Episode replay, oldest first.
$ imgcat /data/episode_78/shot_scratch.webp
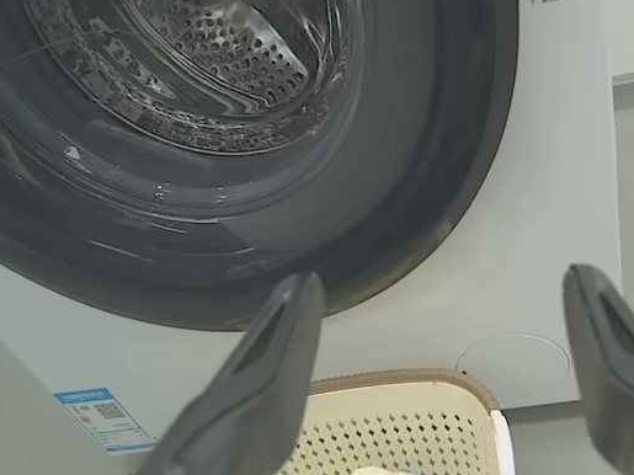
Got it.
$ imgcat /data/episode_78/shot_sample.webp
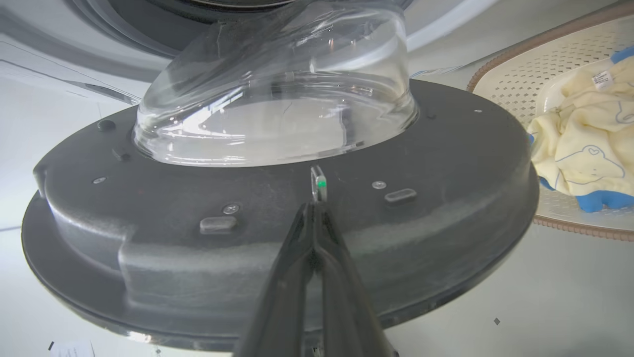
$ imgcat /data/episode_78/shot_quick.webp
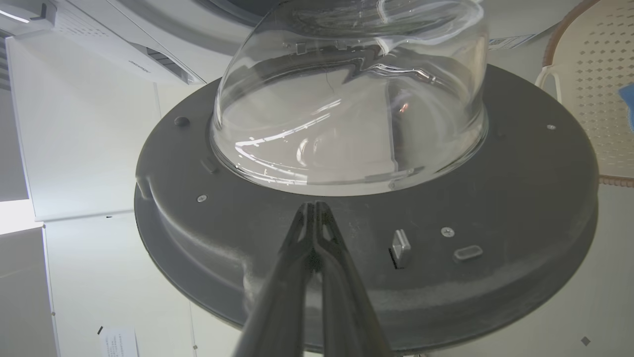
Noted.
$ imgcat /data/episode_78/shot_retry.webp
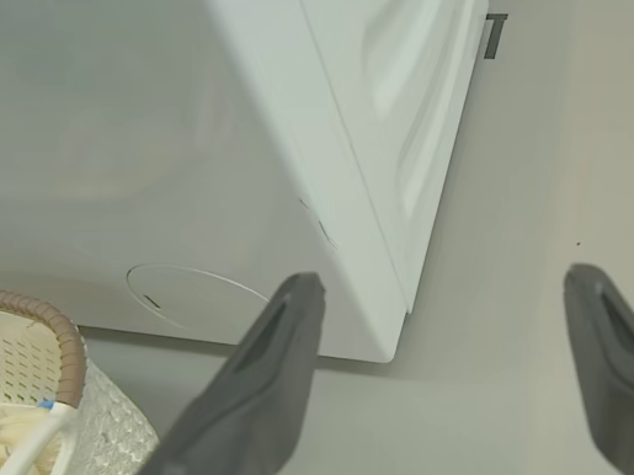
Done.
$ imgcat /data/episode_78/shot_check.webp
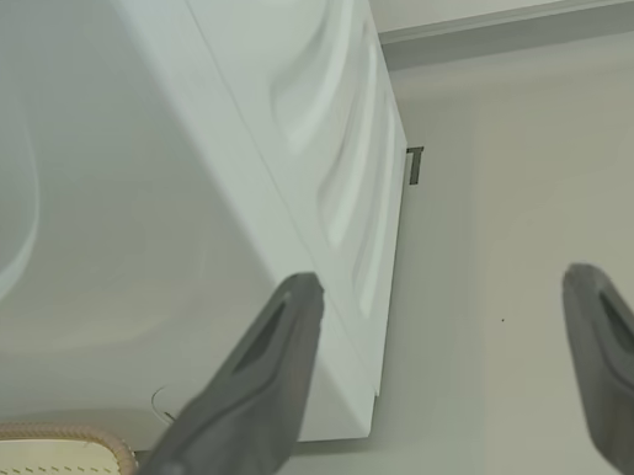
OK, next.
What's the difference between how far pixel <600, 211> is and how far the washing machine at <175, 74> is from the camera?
34.2 centimeters
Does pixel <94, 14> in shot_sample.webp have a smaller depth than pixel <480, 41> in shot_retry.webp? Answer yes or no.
yes
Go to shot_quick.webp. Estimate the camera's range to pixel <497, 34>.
43.3 centimeters
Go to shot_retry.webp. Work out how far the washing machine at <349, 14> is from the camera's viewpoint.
28.7 centimeters
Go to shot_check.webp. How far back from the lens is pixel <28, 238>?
40.2 centimeters
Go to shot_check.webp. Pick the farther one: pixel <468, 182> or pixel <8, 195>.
pixel <468, 182>
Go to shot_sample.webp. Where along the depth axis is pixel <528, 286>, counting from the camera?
47.0 centimeters
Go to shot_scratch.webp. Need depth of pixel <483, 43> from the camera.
34.0 centimeters
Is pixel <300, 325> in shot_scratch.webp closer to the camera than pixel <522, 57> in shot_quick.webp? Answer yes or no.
yes
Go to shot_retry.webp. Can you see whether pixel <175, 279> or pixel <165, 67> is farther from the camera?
pixel <175, 279>
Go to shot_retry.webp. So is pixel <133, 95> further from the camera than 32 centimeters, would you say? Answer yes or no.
no
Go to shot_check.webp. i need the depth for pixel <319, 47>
49.4 centimeters
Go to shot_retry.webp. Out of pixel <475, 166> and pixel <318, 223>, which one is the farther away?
pixel <475, 166>
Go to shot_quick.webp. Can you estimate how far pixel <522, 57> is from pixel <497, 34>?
17.4 centimeters
